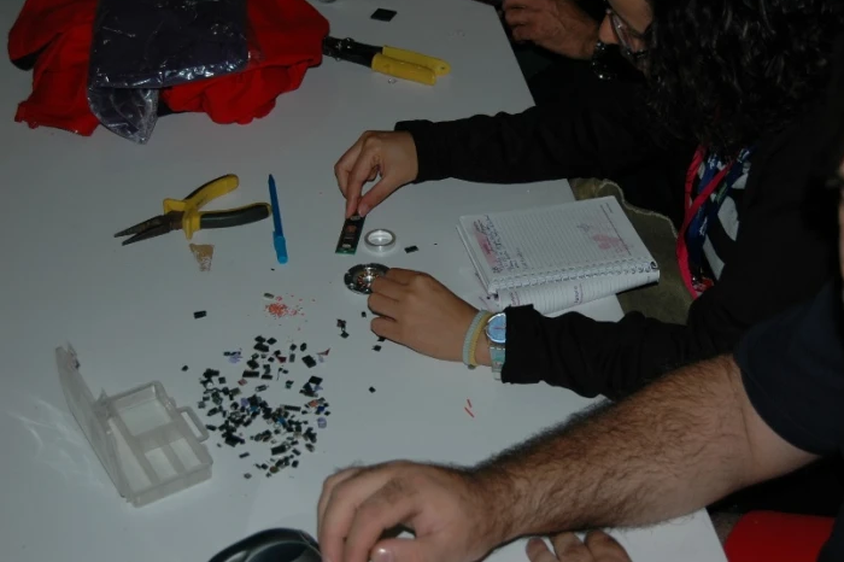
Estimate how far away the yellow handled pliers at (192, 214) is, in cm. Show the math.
Edges: (115, 237), (260, 202)
True span across the view ≈ 20.9 cm
Span in the image = √((260 - 115)² + (237 - 202)²) = 149 px
Focal length ≈ 960 px
Distance from the camera = focal length · true span / span in the image = 960 · 20.9 / 149 = 134.7 cm
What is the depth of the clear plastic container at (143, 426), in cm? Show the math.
Edges: (61, 346), (153, 502)
True span across the view ≈ 20.2 cm
Span in the image = √((153 - 61)² + (502 - 346)²) = 181 px
Distance from the camera = focal length · true span / span in the image = 960 · 20.2 / 181 = 107.1 cm
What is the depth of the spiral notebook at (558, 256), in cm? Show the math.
Edges: (475, 270), (646, 247)
True span across the view ≈ 23.7 cm
Span in the image = √((646 - 475)² + (270 - 247)²) = 173 px
Distance from the camera = focal length · true span / span in the image = 960 · 23.7 / 173 = 131.5 cm
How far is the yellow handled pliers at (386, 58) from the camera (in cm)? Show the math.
Edges: (322, 42), (448, 72)
True span across the view ≈ 22.5 cm
Span in the image = √((448 - 322)² + (72 - 42)²) = 130 px
Distance from the camera = focal length · true span / span in the image = 960 · 22.5 / 130 = 166.2 cm
